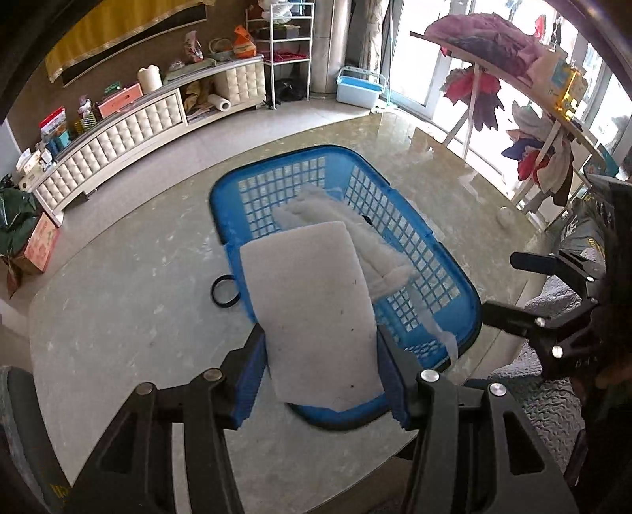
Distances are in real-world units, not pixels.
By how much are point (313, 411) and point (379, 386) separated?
5.5 cm

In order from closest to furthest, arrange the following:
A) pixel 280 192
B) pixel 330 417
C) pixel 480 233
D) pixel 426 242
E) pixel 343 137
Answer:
pixel 330 417 < pixel 426 242 < pixel 280 192 < pixel 480 233 < pixel 343 137

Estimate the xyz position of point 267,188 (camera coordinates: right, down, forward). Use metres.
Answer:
(-0.061, -0.089, 0.268)

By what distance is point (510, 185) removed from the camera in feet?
3.95

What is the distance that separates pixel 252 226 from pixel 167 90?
1313 millimetres

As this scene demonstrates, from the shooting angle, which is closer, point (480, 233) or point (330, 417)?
point (330, 417)

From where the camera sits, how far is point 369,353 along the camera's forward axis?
108 millimetres

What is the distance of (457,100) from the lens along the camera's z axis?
0.59 m

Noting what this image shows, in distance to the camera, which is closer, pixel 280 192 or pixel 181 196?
pixel 280 192

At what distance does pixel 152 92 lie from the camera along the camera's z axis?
0.81m

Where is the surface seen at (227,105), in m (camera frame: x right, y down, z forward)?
(-0.585, -1.008, 1.210)

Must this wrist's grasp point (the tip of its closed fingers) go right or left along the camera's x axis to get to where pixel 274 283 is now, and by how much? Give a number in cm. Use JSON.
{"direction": "left", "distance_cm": 2.2}

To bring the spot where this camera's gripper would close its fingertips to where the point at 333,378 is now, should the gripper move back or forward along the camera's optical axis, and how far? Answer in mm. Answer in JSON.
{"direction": "back", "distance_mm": 25}

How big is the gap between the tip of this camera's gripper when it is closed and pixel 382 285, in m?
0.09

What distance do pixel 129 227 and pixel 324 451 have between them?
1.557 ft

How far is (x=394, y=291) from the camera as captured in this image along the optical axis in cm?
19.9

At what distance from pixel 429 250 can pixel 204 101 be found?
172.5 centimetres

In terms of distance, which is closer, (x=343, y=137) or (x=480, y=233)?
(x=480, y=233)

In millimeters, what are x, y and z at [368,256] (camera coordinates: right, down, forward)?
(43, -8, 211)

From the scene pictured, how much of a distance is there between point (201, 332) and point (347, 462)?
0.768ft

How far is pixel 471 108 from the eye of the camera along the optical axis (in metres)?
0.60

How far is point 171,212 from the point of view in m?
0.37

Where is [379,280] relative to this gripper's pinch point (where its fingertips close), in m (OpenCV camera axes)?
(0.051, -0.023, 0.071)

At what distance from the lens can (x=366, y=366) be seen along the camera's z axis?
0.350 ft

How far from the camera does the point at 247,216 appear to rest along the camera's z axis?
27.8 cm

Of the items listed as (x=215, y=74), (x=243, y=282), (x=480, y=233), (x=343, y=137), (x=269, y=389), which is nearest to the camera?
(x=243, y=282)

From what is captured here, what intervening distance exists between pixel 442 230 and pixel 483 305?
0.928 ft
